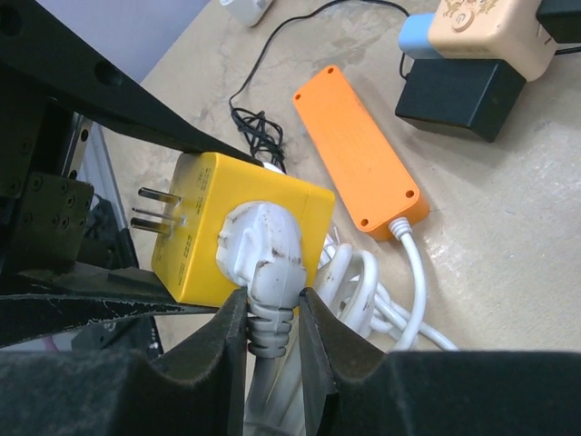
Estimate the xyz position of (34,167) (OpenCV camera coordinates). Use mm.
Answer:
(-110, -22, 165)

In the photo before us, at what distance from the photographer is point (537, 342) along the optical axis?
22.9 cm

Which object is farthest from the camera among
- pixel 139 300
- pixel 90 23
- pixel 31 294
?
pixel 90 23

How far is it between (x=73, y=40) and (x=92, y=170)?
0.52 meters

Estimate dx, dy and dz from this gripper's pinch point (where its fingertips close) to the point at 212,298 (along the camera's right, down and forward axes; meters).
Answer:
(-0.024, 0.003, 0.004)

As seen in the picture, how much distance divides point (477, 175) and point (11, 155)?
27.0 cm

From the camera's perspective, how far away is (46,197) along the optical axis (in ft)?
0.51

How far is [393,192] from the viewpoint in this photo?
0.918 ft

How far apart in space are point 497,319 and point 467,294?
22mm

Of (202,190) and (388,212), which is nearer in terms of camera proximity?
(202,190)

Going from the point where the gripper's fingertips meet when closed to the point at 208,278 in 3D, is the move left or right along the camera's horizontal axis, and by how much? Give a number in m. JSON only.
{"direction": "left", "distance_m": 0.025}

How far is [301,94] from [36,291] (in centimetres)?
28.5

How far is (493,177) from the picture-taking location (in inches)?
10.72

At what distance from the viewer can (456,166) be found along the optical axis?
0.29 metres

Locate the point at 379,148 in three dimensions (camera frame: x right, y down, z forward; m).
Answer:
(0.067, -0.052, 0.297)

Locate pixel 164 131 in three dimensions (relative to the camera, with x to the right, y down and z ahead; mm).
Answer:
(-48, -33, 149)

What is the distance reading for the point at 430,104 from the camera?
10.75 inches

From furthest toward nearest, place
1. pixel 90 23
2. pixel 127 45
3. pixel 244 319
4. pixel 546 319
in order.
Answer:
pixel 127 45 → pixel 90 23 → pixel 546 319 → pixel 244 319

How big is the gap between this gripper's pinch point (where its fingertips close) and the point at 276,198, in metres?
0.04

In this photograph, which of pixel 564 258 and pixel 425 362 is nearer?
pixel 425 362

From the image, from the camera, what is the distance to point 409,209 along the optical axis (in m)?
0.27

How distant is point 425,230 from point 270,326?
0.19 metres

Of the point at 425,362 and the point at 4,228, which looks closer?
the point at 425,362

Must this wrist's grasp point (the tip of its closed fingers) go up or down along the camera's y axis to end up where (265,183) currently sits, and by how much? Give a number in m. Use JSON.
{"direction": "up", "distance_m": 0.042}

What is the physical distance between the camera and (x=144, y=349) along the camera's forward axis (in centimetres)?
39.9

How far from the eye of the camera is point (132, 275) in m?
0.18

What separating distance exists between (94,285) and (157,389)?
13.0 centimetres
